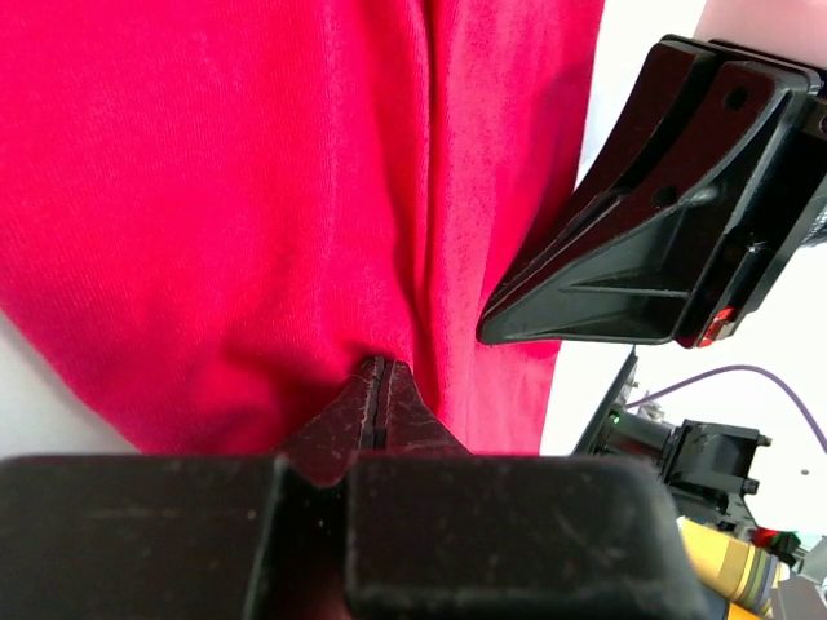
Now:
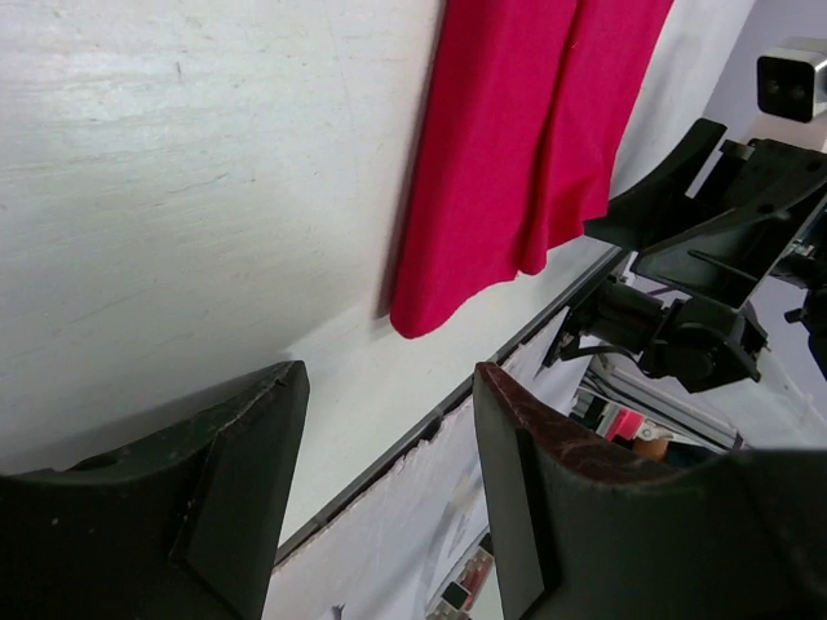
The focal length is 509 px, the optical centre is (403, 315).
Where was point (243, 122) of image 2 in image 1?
out of view
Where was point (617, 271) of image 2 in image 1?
[623, 390]
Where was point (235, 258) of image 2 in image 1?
out of view
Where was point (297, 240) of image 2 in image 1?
out of view
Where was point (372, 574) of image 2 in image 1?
out of view
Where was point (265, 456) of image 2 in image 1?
on the gripper
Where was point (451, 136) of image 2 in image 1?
out of view
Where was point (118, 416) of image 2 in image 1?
out of view
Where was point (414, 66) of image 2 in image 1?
out of view
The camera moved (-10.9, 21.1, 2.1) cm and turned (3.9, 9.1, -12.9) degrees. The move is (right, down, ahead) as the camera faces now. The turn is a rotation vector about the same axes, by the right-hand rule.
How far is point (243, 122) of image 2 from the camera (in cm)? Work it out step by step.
Match in image 1: out of view, so can't triangulate
Depth ≈ 9.7 cm
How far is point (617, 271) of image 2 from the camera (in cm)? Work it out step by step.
Match in image 1: (623, 390)
Lens distortion: small
Corrected for the turn = (623, 390) rotated by (-3.9, -9.1, 12.9) degrees = (511, 458)
Shift in y = 458 - 271 = 187 px
Pixels from centre = 458 - 315 = 143 px
Depth = (focal length × move down - pixels from centre × move ahead) / shift = (509 × 21.1 - 143 × 2.1) / 187 = (10739.9 - 300.3) / 187 = 10439.6 / 187 = 55.8 cm
